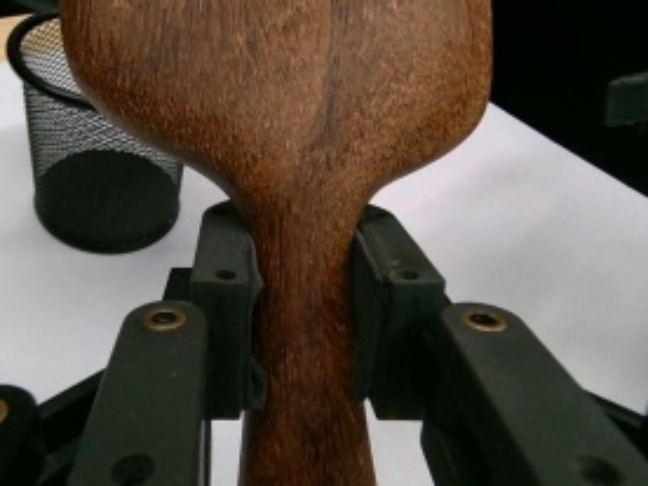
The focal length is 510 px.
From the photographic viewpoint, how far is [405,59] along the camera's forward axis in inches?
3.06

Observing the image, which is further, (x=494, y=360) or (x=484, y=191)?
(x=484, y=191)

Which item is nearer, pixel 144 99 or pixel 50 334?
pixel 144 99

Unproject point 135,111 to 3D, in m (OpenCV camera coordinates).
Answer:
(-0.027, -0.019, 0.070)

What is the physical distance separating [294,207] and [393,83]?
24 mm

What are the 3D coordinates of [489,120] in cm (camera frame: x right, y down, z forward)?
(15.7, -11.8, 51.2)

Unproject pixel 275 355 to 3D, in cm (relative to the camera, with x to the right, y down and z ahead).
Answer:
(-0.7, 1.7, 7.5)

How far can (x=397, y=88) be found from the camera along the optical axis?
0.077 meters

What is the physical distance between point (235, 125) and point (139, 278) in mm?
210

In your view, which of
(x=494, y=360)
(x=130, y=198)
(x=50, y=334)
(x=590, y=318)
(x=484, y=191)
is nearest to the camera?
(x=494, y=360)

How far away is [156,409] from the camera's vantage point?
0.052m

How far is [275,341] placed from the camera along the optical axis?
75mm

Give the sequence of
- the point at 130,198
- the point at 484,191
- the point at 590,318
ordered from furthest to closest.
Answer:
the point at 484,191 → the point at 590,318 → the point at 130,198

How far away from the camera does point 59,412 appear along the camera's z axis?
0.062 m

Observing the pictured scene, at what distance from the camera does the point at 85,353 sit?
223 millimetres

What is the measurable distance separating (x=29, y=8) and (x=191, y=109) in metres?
0.957

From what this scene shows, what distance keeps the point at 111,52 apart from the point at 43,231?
230 millimetres

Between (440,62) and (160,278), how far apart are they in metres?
0.218

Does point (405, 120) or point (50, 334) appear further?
point (50, 334)

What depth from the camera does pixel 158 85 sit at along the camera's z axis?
6.9cm

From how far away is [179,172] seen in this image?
26.9 centimetres

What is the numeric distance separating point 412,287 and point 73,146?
0.647ft

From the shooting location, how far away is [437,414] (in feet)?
0.245
